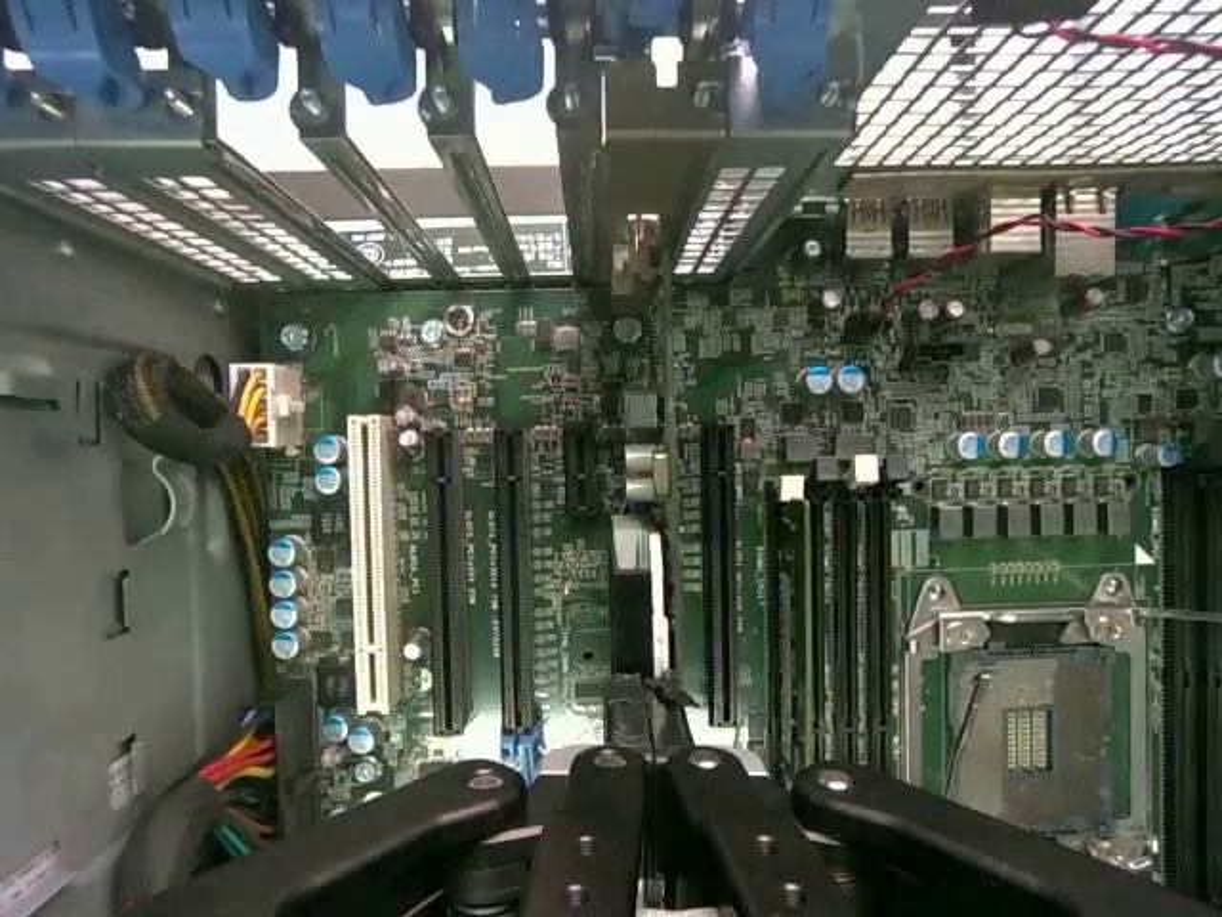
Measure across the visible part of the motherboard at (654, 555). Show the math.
Physical size ≈ 27.1 cm
Opposite edges: (272, 555), (1161, 555)
Size in pixels = 1161 - 272 = 889 px
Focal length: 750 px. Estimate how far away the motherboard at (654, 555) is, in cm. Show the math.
Depth = focal length × physical size / size in pixels = 750 × 27.1 / 889 = 22.9 cm
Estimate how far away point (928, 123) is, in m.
0.162
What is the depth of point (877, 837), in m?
0.093
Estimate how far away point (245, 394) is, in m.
0.198
